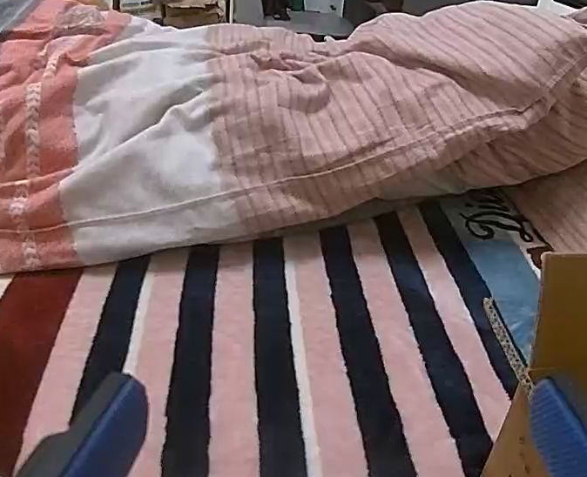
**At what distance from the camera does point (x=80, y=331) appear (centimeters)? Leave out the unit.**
42.9

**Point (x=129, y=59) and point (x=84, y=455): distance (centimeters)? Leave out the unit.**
54.9

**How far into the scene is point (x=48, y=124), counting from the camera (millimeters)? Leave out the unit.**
495

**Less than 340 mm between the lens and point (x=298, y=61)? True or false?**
false

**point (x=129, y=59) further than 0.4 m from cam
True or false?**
true

